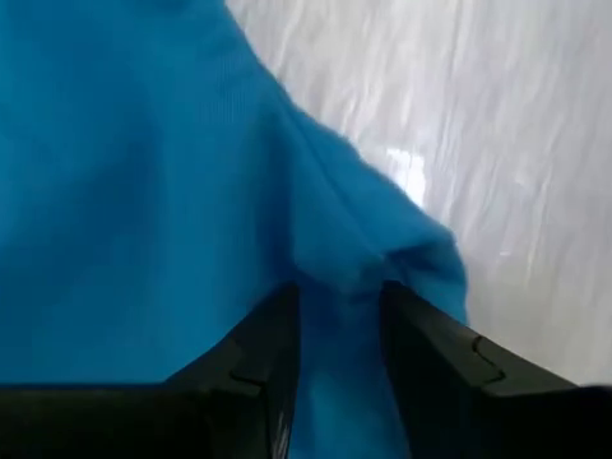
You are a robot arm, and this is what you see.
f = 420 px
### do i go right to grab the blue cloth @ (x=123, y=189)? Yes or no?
No.

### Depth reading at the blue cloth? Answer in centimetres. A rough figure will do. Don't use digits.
Twelve centimetres.

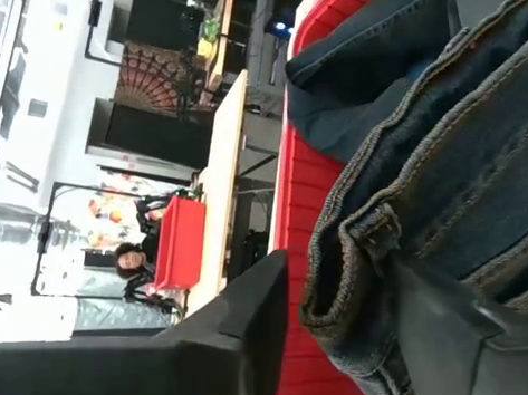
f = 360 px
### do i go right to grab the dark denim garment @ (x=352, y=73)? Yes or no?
Yes.

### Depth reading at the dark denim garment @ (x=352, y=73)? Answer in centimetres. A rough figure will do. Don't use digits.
Forty-six centimetres.

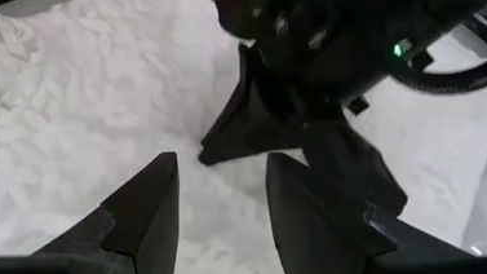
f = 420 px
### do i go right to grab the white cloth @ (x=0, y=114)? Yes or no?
No.

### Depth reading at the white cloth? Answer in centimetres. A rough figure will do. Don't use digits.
Twenty-five centimetres.

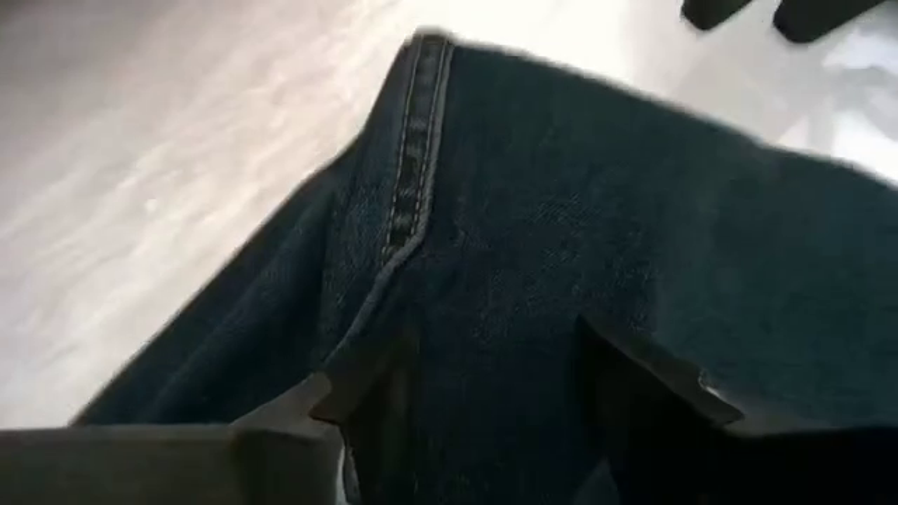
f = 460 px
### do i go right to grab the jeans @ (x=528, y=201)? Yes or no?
Yes.

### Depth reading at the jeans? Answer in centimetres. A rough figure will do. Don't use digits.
Fourteen centimetres.

